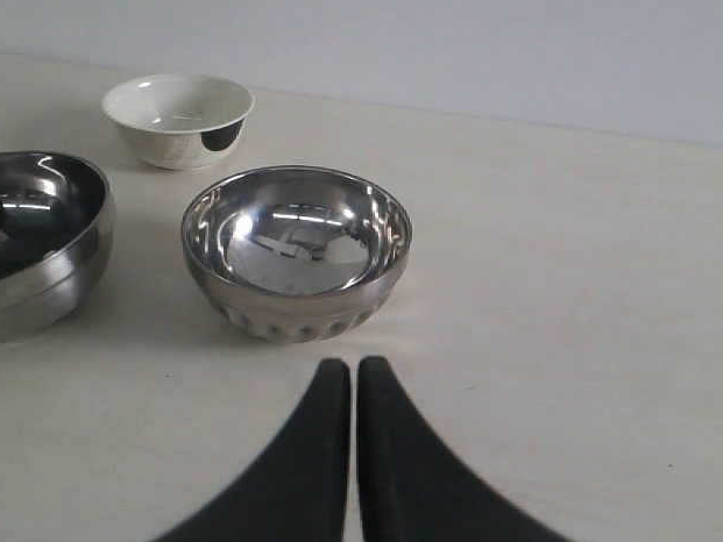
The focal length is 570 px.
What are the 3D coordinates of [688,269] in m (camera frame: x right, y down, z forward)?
(0.255, -0.002, 0.453)

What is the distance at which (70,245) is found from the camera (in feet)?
0.98

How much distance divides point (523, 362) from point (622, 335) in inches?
3.10

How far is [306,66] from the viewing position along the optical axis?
2.152ft

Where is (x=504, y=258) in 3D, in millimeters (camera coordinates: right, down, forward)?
(110, -10, 443)

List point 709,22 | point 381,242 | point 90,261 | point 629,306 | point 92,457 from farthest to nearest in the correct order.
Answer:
point 709,22, point 629,306, point 381,242, point 90,261, point 92,457

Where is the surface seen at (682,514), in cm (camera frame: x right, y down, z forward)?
(15.7, 11.9, 28.9)

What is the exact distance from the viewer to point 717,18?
1.838ft

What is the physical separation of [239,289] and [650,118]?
54.6 centimetres

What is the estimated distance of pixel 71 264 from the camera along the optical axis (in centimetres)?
30.5

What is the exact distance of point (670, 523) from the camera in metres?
0.28

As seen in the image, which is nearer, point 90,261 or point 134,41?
point 90,261

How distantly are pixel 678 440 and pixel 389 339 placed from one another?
0.17 metres

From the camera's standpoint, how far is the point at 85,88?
628mm

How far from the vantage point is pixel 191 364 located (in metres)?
0.33

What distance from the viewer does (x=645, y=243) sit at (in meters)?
0.48

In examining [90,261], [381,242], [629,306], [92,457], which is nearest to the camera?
[92,457]

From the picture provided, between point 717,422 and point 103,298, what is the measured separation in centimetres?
37.6

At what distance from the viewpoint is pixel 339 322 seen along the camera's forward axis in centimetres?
30.9

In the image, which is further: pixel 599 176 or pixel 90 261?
pixel 599 176

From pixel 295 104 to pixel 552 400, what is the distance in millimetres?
447

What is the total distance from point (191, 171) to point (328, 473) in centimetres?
46.9

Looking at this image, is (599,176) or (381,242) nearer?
(381,242)
